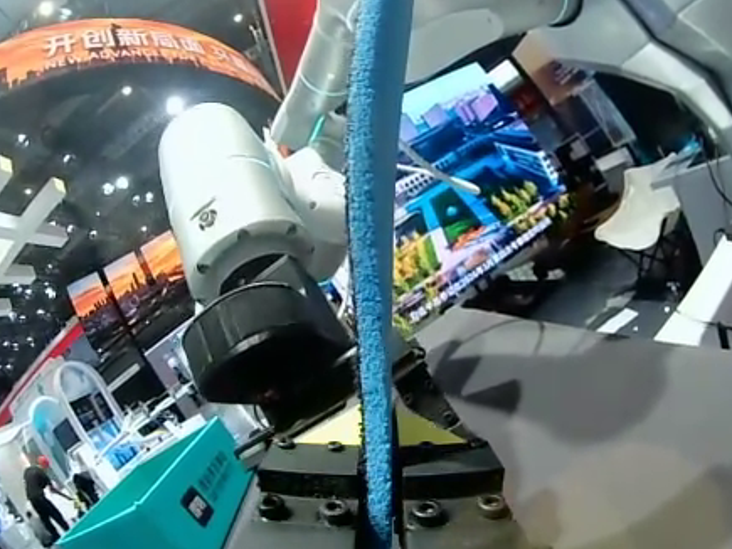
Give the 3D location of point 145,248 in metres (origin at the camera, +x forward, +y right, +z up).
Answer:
(5.858, -4.218, 0.500)

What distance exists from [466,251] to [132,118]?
16.396 ft

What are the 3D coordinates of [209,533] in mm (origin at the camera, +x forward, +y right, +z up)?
(389, -243, -380)

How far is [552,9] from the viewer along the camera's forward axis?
0.311m

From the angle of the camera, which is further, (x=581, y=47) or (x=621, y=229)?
(x=621, y=229)

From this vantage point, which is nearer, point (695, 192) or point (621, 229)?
point (695, 192)

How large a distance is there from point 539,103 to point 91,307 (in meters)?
8.275

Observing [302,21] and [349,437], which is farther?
[302,21]

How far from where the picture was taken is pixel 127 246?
5.662 meters

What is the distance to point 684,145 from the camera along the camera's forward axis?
31.08 inches

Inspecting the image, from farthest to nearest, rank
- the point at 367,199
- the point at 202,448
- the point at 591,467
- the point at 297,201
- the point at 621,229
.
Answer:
the point at 621,229 → the point at 202,448 → the point at 297,201 → the point at 591,467 → the point at 367,199

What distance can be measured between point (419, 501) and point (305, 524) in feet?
0.088

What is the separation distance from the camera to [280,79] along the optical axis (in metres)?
5.053

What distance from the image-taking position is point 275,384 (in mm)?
171

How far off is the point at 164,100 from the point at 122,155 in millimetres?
1209

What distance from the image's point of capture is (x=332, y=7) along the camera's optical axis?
31.1 cm

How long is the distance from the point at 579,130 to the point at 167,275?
718.3 cm

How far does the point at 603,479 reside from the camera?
187 mm

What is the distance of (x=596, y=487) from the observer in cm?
18.6

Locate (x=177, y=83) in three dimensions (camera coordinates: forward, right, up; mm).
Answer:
(4032, -2740, 2692)

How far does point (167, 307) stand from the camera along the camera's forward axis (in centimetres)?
584.4

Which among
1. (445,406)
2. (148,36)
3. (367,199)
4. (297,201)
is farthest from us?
(148,36)

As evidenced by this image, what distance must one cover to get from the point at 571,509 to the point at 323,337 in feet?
0.710
